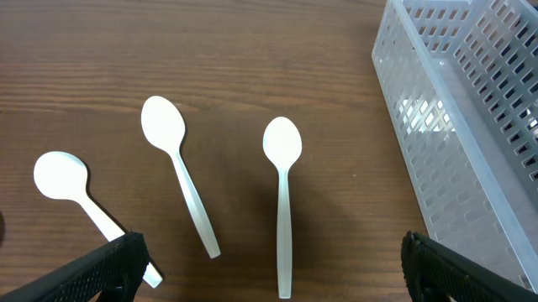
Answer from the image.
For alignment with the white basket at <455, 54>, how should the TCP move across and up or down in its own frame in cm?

The end effector points straight at the white basket after shifting 23.3 centimetres right and 3.3 centimetres up.

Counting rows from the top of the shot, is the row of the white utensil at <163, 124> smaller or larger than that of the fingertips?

The row number is smaller for the white utensil at <163, 124>.

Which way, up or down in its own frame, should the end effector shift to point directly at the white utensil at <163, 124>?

In the gripper frame, the vertical direction toward the white utensil at <163, 124> is down.

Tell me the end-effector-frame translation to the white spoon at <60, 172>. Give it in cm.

Measured from the fingertips in the end effector's frame, the white spoon at <60, 172> lies 18.3 centimetres left, 4.8 centimetres down and 13.3 centimetres forward.

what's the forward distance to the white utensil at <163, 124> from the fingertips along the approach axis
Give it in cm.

The along-axis distance from the fingertips to the white utensil at <163, 124> works out to 17.9 centimetres.

